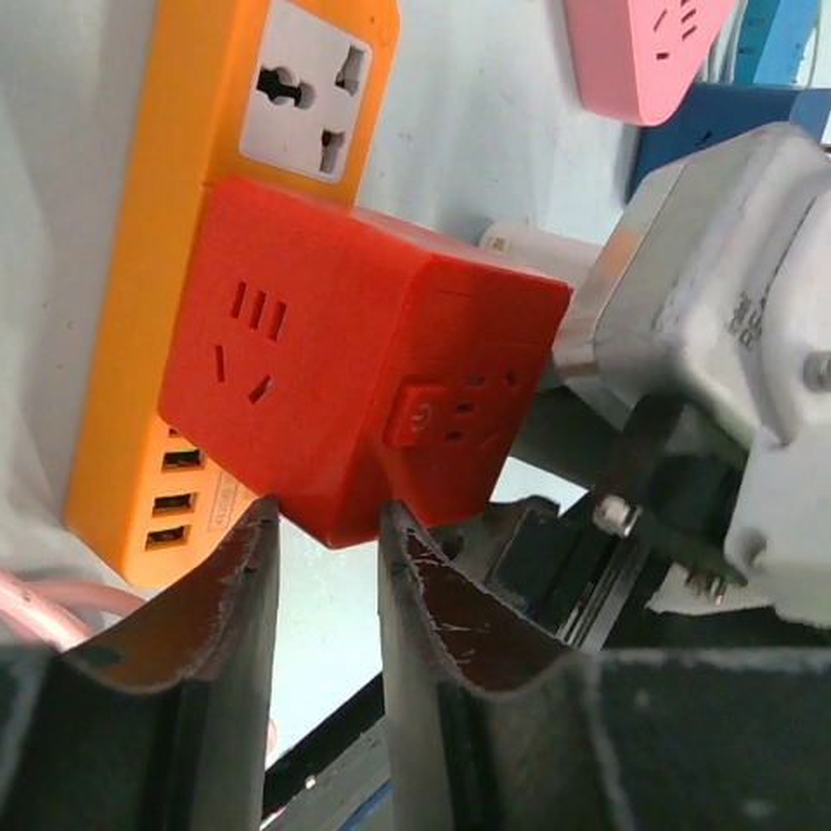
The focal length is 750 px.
Input: Suppose the red cube adapter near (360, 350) slid a tiny bit left within the picture. Would its on-screen distance from the pink power strip near (641, 38) grow? Format: JSON
Output: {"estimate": "yes"}
Input: Of the pink power strip near (641, 38) and the orange power strip near (269, 68), how many sit further left in the photo than the orange power strip near (269, 68): one or none? Format: JSON
Output: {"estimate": "none"}
Input: If a ripple spread out evenly in all directions from the camera, which object would it pass first, the red cube adapter or the pink power strip near (641, 38)? Format: JSON
Output: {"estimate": "the red cube adapter"}
